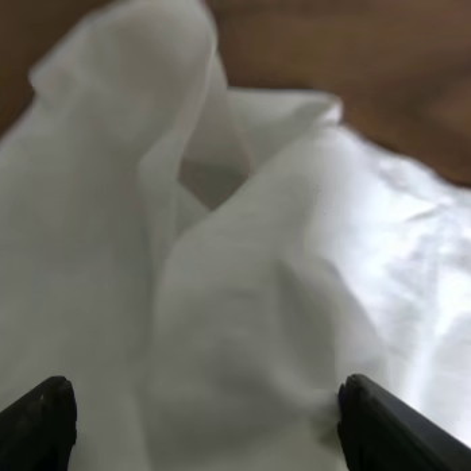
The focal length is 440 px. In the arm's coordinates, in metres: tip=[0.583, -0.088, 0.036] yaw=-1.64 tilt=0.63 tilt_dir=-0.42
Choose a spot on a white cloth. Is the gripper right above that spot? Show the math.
White cloth: pixel (207, 312)
Going straight down, the gripper lands at: (179, 374)
Error right in the image ≈ 0.008 m
Error up in the image ≈ 0.018 m
Image right, in the arm's axes = (cos(yaw), sin(yaw)) = (cos(-1.64), sin(-1.64)) = (-0.069, -0.998)
Image up, in the arm's axes = (-sin(yaw), cos(yaw)) = (0.998, -0.069)
Move = error right · image right + error up · image up = 0.008 · (-0.069, -0.998) + 0.018 · (0.998, -0.069) = (0.017, -0.009) m
Goal = tip + move = (0.583, -0.088) + (0.017, -0.009) = (0.600, -0.097) m
Distance to move = √(0.017² + (-0.009)²) = 0.019 m
Lined up (within 0.02 m)? 0.019 < 0.02, so yes
